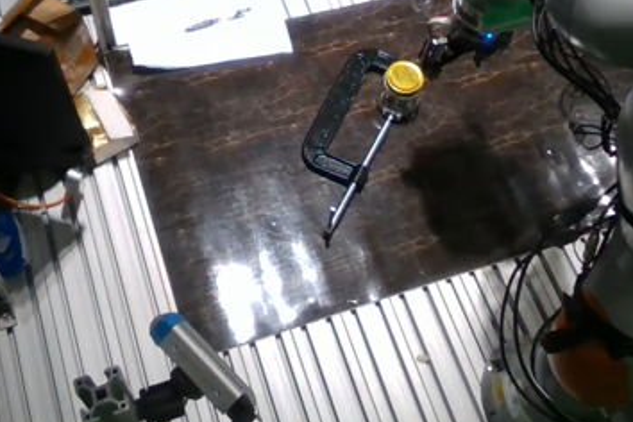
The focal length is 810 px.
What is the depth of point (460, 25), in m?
1.20
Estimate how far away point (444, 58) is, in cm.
126.8
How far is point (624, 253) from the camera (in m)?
0.88
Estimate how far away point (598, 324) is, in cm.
92.6
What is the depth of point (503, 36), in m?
1.27
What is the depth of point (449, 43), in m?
1.24
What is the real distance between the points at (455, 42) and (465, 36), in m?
0.03
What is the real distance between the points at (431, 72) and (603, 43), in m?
0.47
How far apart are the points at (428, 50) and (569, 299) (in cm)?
45.7
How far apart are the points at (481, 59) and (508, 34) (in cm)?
7.8
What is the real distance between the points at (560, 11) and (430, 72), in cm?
43.0
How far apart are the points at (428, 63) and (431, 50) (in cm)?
2.9
